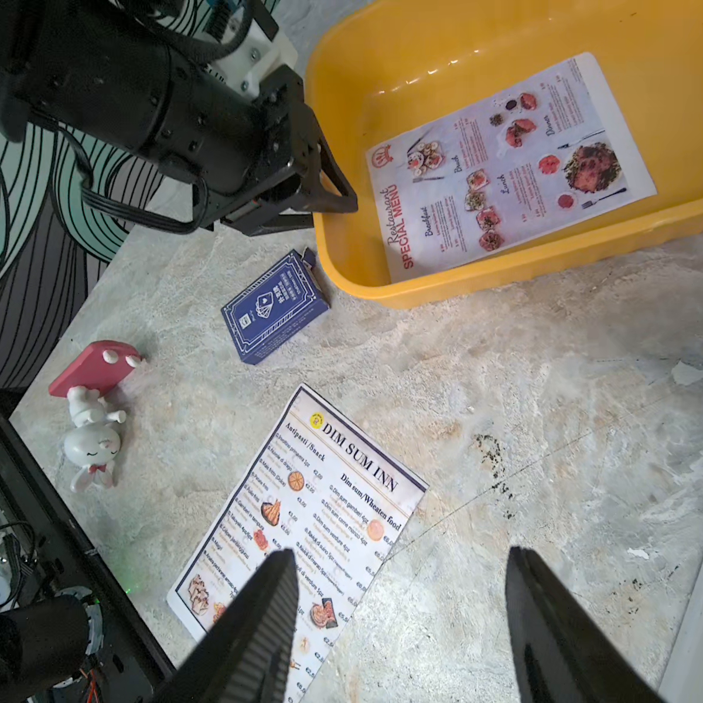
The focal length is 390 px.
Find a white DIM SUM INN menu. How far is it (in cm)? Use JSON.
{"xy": [307, 517], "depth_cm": 31.7}
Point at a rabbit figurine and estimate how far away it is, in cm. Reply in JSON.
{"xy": [91, 444], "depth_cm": 37.0}
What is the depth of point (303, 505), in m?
0.32
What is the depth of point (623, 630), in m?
0.24
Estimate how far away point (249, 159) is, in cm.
23.5
